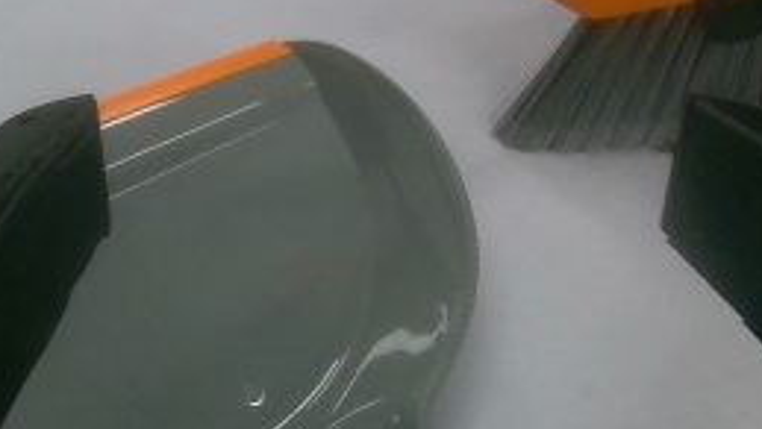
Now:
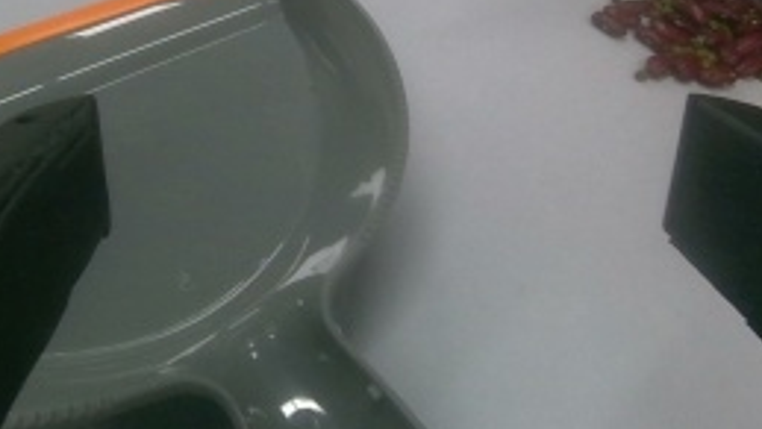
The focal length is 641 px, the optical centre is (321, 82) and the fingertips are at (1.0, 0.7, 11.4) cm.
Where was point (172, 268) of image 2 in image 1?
[236, 379]
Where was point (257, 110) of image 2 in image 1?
[307, 202]
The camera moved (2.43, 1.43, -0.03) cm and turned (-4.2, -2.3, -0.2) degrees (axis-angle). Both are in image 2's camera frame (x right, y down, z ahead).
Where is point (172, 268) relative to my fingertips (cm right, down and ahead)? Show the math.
Same point in image 1: (236, 379)
Lens distortion: small
Without the rotation = (236, 379) rotated by (4.2, 2.3, 0.2) degrees = (263, 322)
Parallax in x = 263 - 172 = 91 px
Pixels from centre = 263 - 321 = -58 px
Depth = (focal length * move right - pixels from centre * move ahead) / parallax = (641 * 2.43 - (-58) * (-0.03)) / 91 = (1557.63 - 1.74) / 91 = 1555.89 / 91 = 17.1 cm
Right of the camera = (x - centre x) * depth / focal length = (172 - 321) * 17.1 / 641 = -4.0 cm
Down from the camera = (y - centre y) * depth / focal length = (268 - 82) * 17.1 / 641 = 5.0 cm
From the fingertips = (right, down, depth) - fingertips = (-4.0, 5.0, 17.1) - (1.0, 0.7, 11.4) = (-5.0, 4.3, 5.7) cm
Between the fingers? no
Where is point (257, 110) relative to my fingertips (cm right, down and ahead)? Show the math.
Same point in image 1: (307, 202)
Lens distortion: small
Without the rotation = (307, 202) rotated by (4.2, 2.3, 0.2) degrees = (332, 154)
Parallax in x = 332 - 257 = 75 px
Pixels from centre = 332 - 321 = 11 px
Depth = (focal length * move right - pixels from centre * move ahead) / parallax = (641 * 2.43 - 11 * (-0.03)) / 75 = (1557.63 - (-0.33)) / 75 = 1557.96 / 75 = 20.8 cm
Right of the camera = (x - centre x) * depth / focal length = (257 - 321) * 20.8 / 641 = -2.1 cm
Down from the camera = (y - centre y) * depth / focal length = (110 - 82) * 20.8 / 641 = 0.9 cm
From the fingertips = (right, down, depth) - fingertips = (-2.1, 0.9, 20.8) - (1.0, 0.7, 11.4) = (-3.1, 0.2, 9.4) cm
Between the fingers? no
